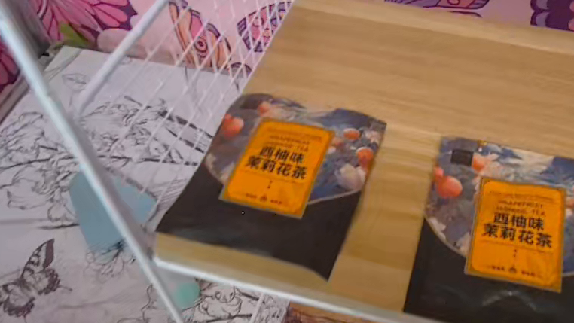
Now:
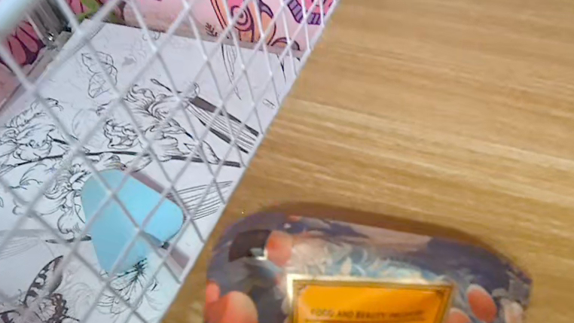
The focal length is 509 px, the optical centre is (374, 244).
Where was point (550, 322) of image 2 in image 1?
[379, 200]
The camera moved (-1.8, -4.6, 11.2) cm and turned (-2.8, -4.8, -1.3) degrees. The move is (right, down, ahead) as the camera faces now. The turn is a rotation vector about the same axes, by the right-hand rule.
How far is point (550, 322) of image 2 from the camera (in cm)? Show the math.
Match in image 1: (379, 200)
Lens distortion: small
With the camera's turn undone = (379, 200) rotated by (2.8, 4.8, 1.3) degrees = (423, 175)
Disparity in y = 175 - 322 = -147 px
Pixels from centre = 175 - 244 = -69 px
Depth = (focal length × move down - pixels from centre × move ahead) / disparity = (509 × (-4.6) - (-69) × 11.2) / (-147) = (-2341.4 - (-772.8)) / (-147) = -1568.6 / (-147) = 10.7 cm
